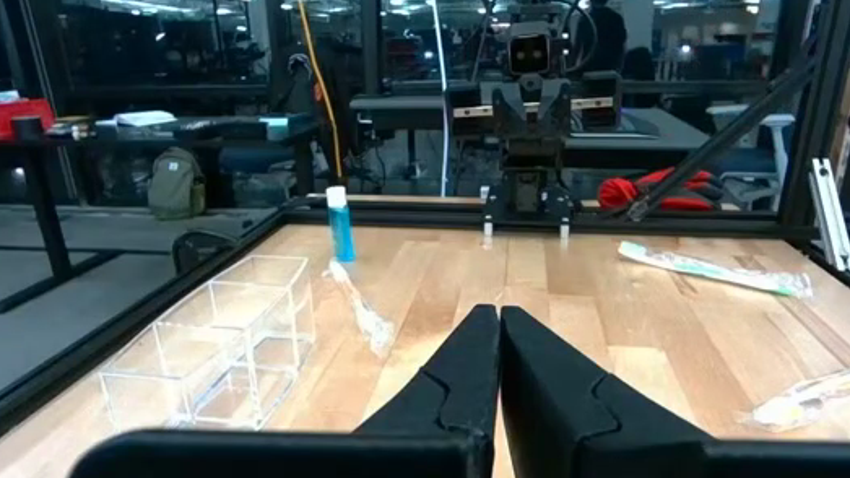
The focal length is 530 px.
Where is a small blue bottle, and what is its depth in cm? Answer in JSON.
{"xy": [337, 191], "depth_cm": 63.9}
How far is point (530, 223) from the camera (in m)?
0.751
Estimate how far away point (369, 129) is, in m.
1.287
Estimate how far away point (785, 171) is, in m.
0.706
